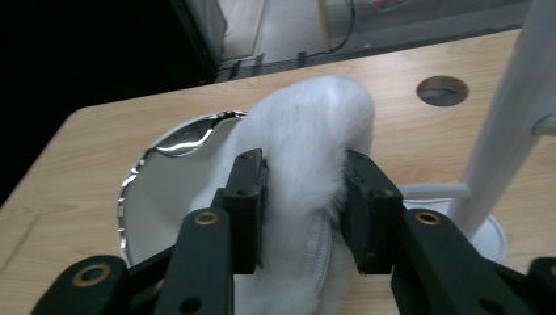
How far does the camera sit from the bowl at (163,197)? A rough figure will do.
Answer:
20 cm
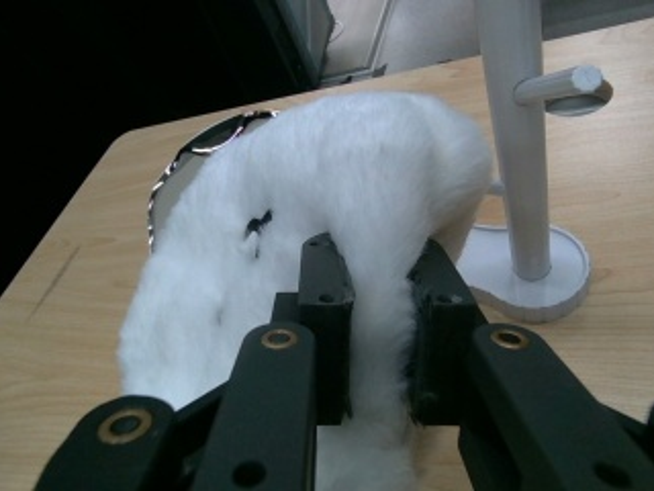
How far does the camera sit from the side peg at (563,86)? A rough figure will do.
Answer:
12 cm
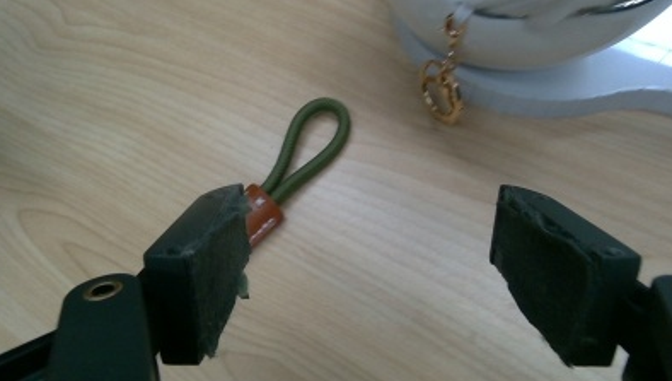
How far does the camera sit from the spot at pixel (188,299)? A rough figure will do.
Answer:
7 cm
